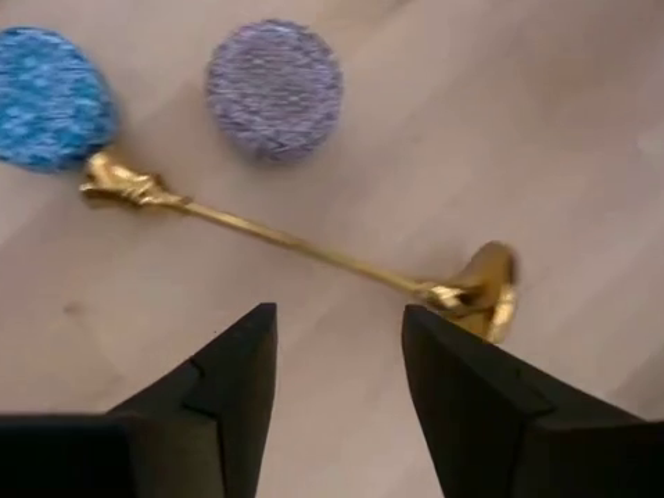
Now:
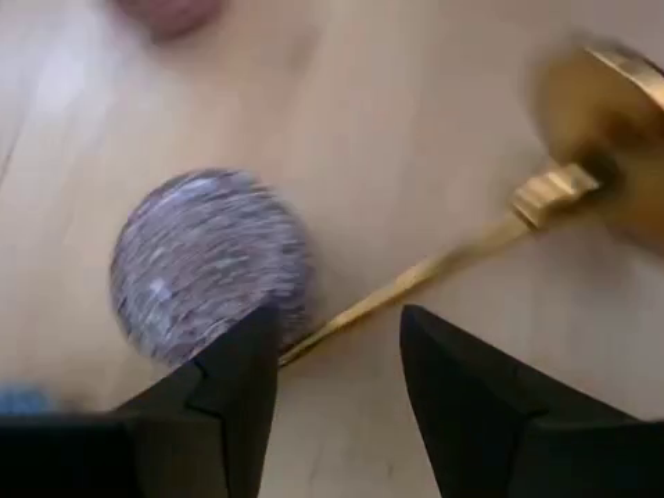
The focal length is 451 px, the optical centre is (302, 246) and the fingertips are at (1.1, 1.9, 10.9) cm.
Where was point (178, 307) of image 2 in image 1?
[249, 103]
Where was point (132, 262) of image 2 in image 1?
[229, 61]
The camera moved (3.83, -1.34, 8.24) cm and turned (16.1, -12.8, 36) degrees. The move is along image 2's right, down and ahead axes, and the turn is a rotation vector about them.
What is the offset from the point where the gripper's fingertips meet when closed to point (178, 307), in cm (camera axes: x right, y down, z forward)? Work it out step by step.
Match in image 1: (249, 103)
Lens distortion: small
Without the rotation = (249, 103) rotated by (-16.1, 12.8, -36) degrees = (312, 253)
Parallax in x = 312 − 178 = 134 px
Pixels from centre = 312 − 302 = 10 px
Depth = (focal length × move right − pixels from centre × move ahead) ÷ parallax = (451 × 3.83 − 10 × 8.24) ÷ 134 = (1727.33 − 82.4) ÷ 134 = 1644.93 ÷ 134 = 12.3 cm
Right of the camera = (x − centre x) × depth ÷ focal length = (178 − 302) × 12.3 ÷ 451 = -3.4 cm
Down from the camera = (y − centre y) × depth ÷ focal length = (307 − 246) × 12.3 ÷ 451 = 1.7 cm
Offset = (right, down, depth) − fingertips = (-3.4, 1.7, 12.3) − (1.1, 1.9, 10.9) = (-4.5, -0.2, 1.4) cm
Would closing now pinch that exact spot? maybe
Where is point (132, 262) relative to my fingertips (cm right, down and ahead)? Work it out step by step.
Match in image 1: (229, 61)
Lens distortion: small
Without the rotation = (229, 61) rotated by (-16.1, 12.8, -36) degrees = (276, 234)
Parallax in x = 276 − 132 = 144 px
Pixels from centre = 276 − 302 = -26 px
Depth = (focal length × move right − pixels from centre × move ahead) ÷ parallax = (451 × 3.83 − (-26) × 8.24) ÷ 144 = (1727.33 − (-214.24)) ÷ 144 = 1941.57 ÷ 144 = 13.5 cm
Right of the camera = (x − centre x) × depth ÷ focal length = (132 − 302) × 13.5 ÷ 451 = -5.1 cm
Down from the camera = (y − centre y) × depth ÷ focal length = (262 − 246) × 13.5 ÷ 451 = 0.5 cm
Offset = (right, down, depth) − fingertips = (-5.1, 0.5, 13.5) − (1.1, 1.9, 10.9) = (-6.2, -1.4, 2.6) cm
Would closing now pinch that exact spot? no
